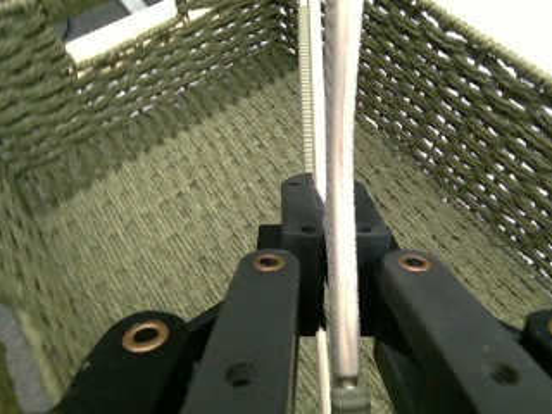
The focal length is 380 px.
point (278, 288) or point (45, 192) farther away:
point (45, 192)
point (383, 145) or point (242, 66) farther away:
point (242, 66)
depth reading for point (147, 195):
28.0 cm
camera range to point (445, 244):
24.9 cm
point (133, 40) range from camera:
27.1 cm
